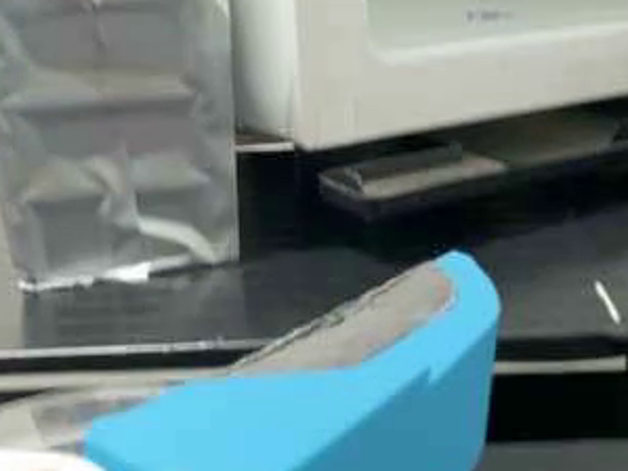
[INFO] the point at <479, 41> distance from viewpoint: 40.1cm
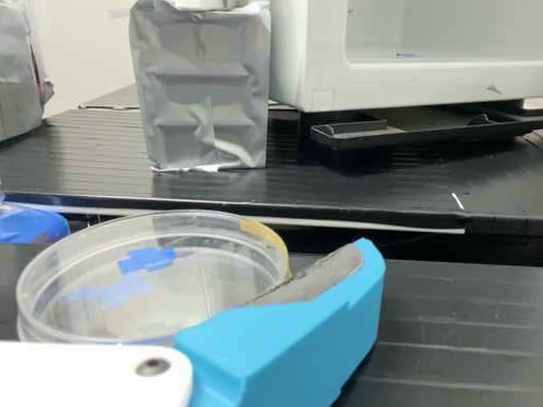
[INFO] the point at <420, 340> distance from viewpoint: 15.3cm
